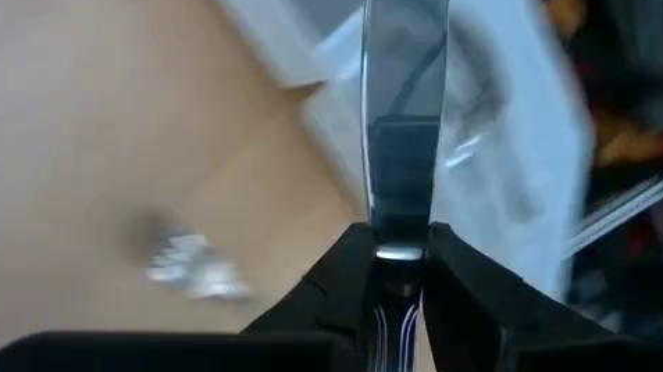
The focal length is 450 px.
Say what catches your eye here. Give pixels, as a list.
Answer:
- blade [406, 38]

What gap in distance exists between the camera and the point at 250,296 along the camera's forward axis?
21.8cm

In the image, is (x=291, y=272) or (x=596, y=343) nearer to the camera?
(x=596, y=343)

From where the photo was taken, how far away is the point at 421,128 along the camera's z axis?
0.088 meters

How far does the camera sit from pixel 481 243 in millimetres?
328

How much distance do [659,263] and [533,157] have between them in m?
0.396

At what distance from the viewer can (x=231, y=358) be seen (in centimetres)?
3.6

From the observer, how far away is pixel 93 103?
178 mm

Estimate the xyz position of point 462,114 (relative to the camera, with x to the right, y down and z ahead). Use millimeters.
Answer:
(92, -51, 314)

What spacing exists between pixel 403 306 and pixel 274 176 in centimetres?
15.1

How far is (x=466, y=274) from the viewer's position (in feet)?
0.251

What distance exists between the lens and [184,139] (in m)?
0.204

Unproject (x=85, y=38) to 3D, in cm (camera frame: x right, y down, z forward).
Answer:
(-9.9, -5.9, 17.9)

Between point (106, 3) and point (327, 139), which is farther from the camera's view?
point (327, 139)

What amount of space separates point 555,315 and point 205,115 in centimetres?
18.3

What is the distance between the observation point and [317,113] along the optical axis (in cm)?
25.0

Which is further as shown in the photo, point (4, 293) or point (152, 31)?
point (152, 31)

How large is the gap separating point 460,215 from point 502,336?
265mm
